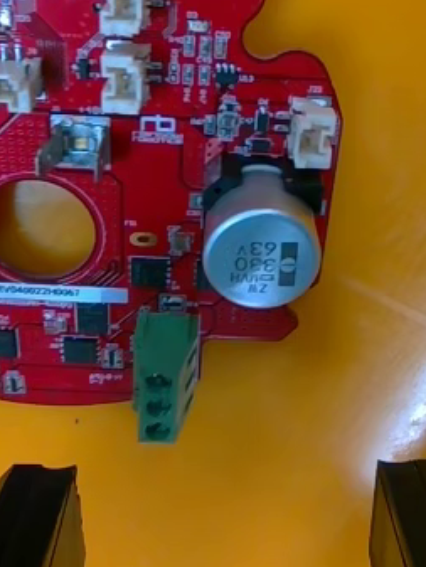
From where the picture was taken, pixel <250, 349> is about 12 centimetres away.
In this image, pixel <113, 539> is behind pixel <315, 207> by roughly 5 centimetres.
In this image, the depth of the circuit board at <167, 69> is roughly 9 centimetres.
Pixel <10, 110> appears at a camera distance of 9 centimetres.
The range from the camera to pixel <7, 137> is 10 centimetres.
The distance between the lens and pixel <352, 291> is 12 centimetres.
The z-distance from the camera to pixel <314, 559> is 15 centimetres.
